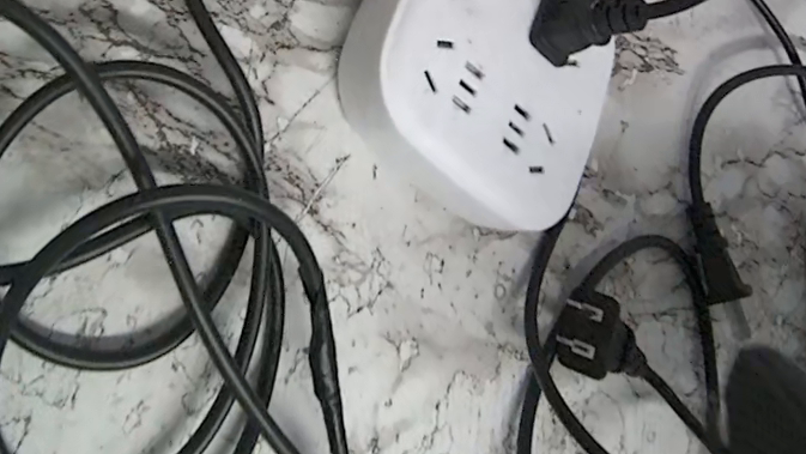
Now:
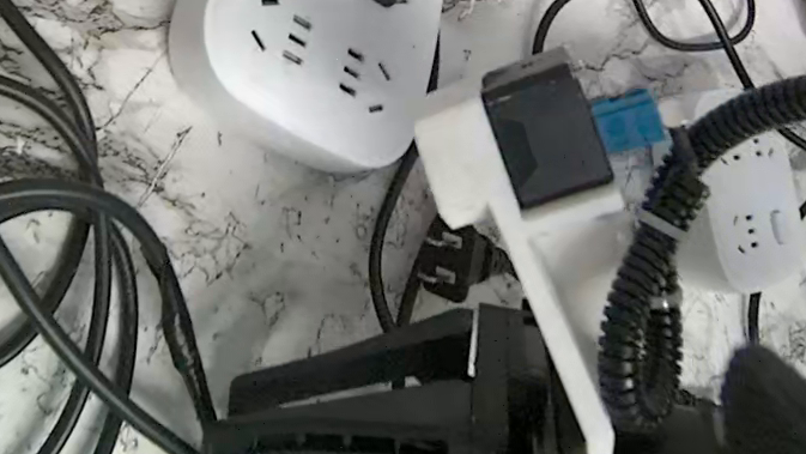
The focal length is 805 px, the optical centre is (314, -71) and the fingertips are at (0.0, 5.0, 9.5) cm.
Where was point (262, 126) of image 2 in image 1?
[423, 168]
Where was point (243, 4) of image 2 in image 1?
[420, 42]
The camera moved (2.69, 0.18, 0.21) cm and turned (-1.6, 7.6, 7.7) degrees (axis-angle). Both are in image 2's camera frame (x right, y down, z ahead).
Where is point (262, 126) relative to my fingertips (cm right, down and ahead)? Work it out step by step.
Same point in image 1: (423, 168)
Lens distortion: small
Corrected for the turn = (423, 168) rotated by (1.6, -7.6, -7.7) degrees = (344, 132)
Shift in x = 344 - 262 = 82 px
Pixels from centre = 344 - 314 = 30 px
Depth = (focal length × move right - pixels from centre × move ahead) / shift = (805 × 2.69 - 30 × 0.21) / 82 = (2165.45 - 6.3) / 82 = 2159.15 / 82 = 26.3 cm
Right of the camera ≈ -1.7 cm
Down from the camera ≈ 6.0 cm
From the fingertips = (right, down, depth) - fingertips = (-1.7, 6.0, 26.3) - (0.0, 5.0, 9.5) = (-1.7, 1.0, 16.8) cm
Would closing now pinch that exact spot? no
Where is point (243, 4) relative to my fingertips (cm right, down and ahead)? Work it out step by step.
Same point in image 1: (420, 42)
Lens distortion: small
Corrected for the turn = (420, 42) rotated by (1.6, -7.6, -7.7) degrees = (325, 10)
Shift in x = 325 - 243 = 82 px
Pixels from centre = 325 - 314 = 11 px
Depth = (focal length × move right - pixels from centre × move ahead) / shift = (805 × 2.69 - 11 × 0.21) / 82 = (2165.45 - 2.31) / 82 = 2163.14 / 82 = 26.4 cm
Right of the camera ≈ -2.3 cm
Down from the camera ≈ 2.3 cm
From the fingertips = (right, down, depth) - fingertips = (-2.3, 2.3, 26.4) - (0.0, 5.0, 9.5) = (-2.3, -2.7, 16.9) cm
Would closing now pinch that exact spot? no
